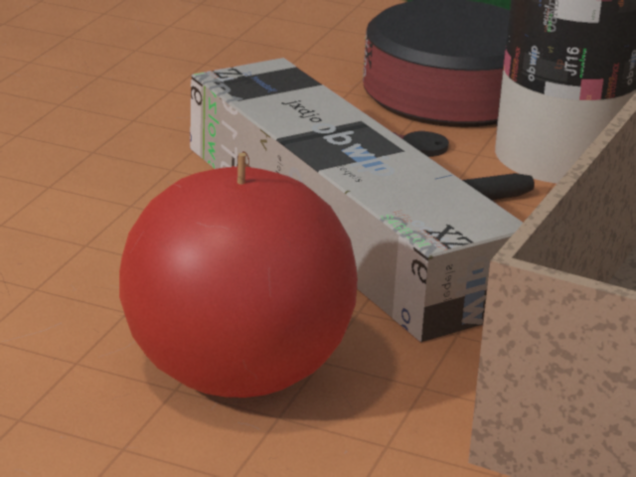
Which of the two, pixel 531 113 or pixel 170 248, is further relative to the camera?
pixel 531 113

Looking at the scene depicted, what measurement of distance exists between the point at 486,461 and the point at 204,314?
0.103 m

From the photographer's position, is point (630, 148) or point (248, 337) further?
point (630, 148)

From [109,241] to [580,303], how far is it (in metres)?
0.230

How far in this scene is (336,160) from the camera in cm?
64.7

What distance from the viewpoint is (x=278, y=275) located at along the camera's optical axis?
522 mm

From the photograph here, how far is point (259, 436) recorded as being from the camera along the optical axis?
0.544 m

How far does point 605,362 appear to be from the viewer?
49.7 centimetres

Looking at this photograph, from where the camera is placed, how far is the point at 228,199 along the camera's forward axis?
0.533 meters

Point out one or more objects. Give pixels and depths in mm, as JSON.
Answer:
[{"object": "box", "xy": [368, 184], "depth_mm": 630}]

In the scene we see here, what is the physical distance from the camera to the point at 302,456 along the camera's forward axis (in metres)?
0.535

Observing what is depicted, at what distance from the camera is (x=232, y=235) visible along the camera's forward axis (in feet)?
1.717

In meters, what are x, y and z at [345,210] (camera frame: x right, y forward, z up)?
(0.010, 0.626, 0.011)

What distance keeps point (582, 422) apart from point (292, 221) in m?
0.111

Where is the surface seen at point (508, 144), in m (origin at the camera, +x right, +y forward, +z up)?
(0.084, 0.731, 0.041)

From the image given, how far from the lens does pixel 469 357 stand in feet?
1.946

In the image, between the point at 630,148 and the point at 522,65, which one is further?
the point at 522,65

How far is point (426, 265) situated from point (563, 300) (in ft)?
0.317
